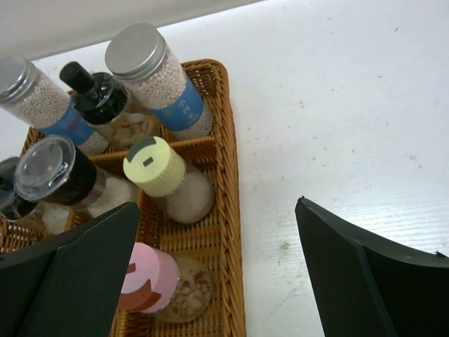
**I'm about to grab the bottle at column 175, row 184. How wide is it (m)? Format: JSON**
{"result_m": 0.05}

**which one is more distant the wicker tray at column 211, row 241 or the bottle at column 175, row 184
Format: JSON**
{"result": "wicker tray"}

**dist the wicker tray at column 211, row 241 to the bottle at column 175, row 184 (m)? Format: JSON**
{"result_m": 0.09}

